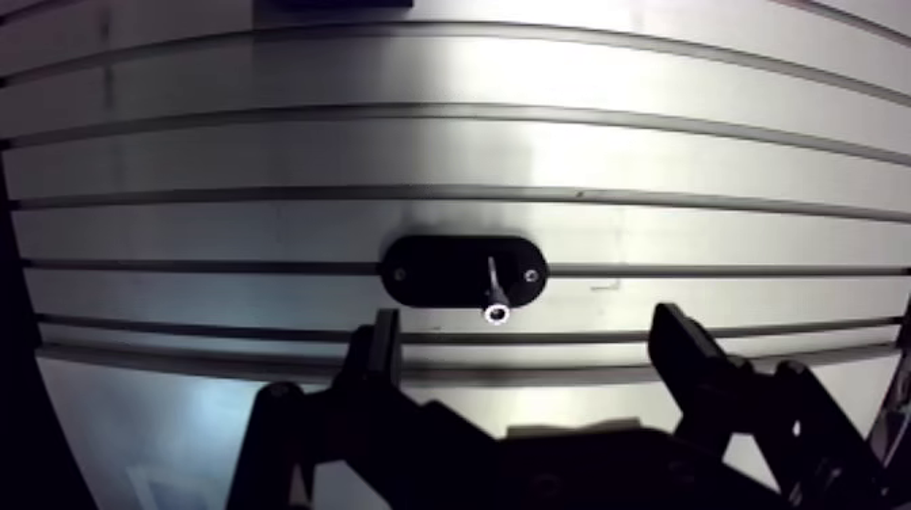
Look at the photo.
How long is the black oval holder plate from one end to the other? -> 4.1 inches
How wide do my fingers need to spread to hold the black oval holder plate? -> 1.8 inches
